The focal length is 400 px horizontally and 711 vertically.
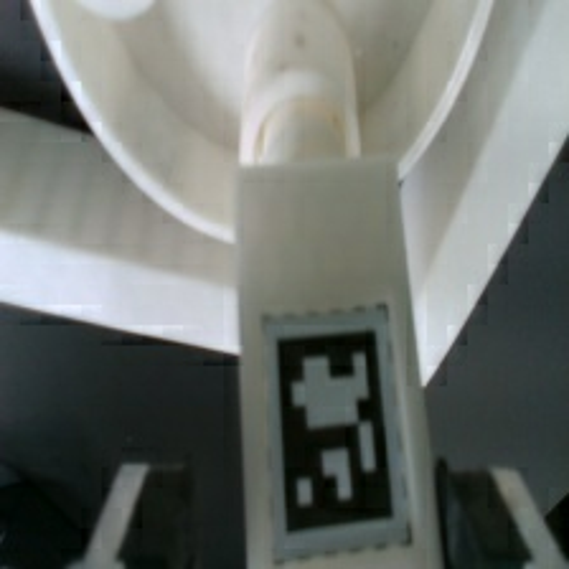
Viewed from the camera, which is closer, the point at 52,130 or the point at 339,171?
the point at 339,171

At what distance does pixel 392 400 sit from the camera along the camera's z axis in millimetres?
68

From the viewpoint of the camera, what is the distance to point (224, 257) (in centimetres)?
12.9

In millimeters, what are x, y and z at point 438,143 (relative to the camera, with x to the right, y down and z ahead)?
(45, -23, 122)

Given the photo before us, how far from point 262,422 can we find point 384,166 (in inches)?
1.37

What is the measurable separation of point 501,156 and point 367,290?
0.194ft

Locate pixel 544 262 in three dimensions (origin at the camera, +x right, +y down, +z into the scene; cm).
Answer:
(10.8, -0.4, 16.9)

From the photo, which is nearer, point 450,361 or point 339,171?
point 339,171

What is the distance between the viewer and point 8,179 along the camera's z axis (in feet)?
0.40

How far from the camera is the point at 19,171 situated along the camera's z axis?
0.12 meters

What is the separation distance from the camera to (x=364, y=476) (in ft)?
0.23

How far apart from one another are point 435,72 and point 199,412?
158 mm

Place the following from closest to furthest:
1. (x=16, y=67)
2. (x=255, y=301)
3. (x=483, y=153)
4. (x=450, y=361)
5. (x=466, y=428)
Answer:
1. (x=255, y=301)
2. (x=483, y=153)
3. (x=16, y=67)
4. (x=450, y=361)
5. (x=466, y=428)

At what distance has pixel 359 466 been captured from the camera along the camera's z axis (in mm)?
69

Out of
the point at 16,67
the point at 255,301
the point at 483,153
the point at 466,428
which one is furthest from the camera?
the point at 466,428

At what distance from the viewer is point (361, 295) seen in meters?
0.07

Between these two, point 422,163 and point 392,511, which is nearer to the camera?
point 392,511

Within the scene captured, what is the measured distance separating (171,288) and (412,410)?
8.3 cm

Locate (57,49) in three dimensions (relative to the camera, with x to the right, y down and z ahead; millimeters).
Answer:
(-52, -29, 90)

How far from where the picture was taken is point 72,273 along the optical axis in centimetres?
12.4

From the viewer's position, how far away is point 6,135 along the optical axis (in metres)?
0.13

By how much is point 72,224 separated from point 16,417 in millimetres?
133

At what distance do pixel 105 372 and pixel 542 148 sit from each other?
0.616 ft
